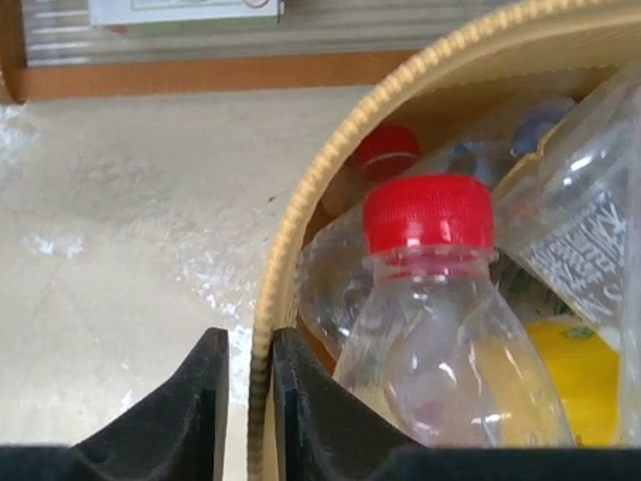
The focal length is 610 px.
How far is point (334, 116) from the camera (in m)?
0.410
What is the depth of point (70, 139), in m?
0.424
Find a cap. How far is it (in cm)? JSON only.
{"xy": [430, 210], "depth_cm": 14.5}
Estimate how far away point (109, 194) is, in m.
0.430
